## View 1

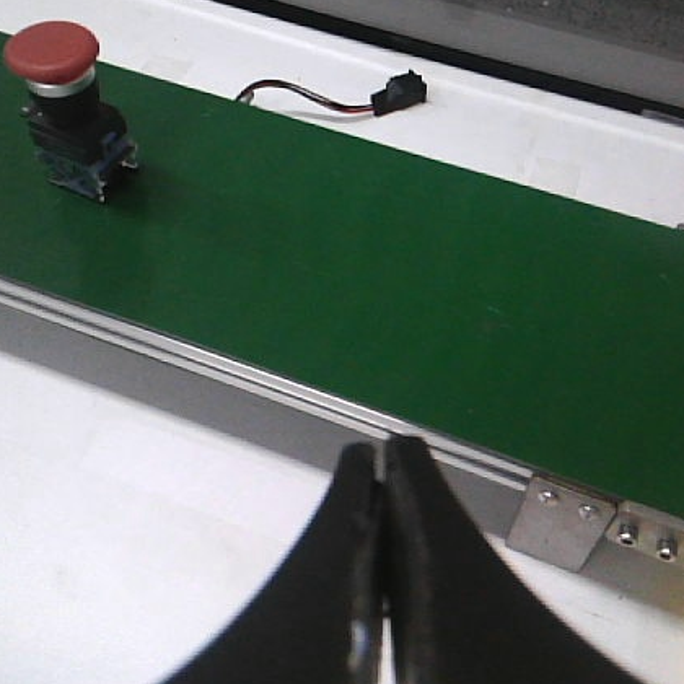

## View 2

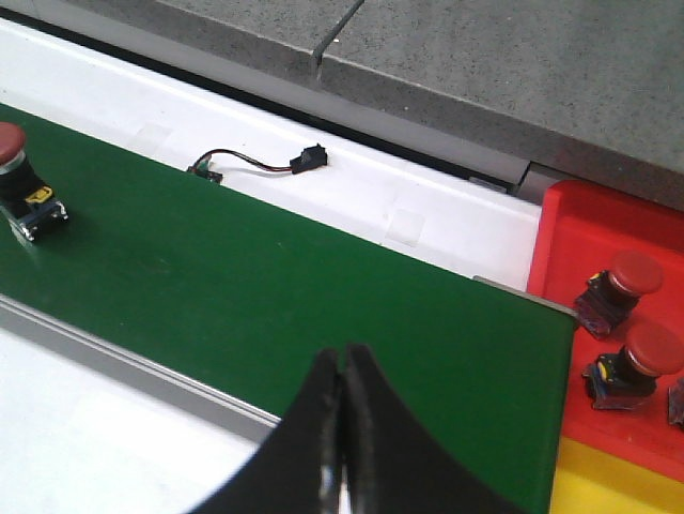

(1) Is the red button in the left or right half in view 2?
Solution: right
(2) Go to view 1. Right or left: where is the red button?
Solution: left
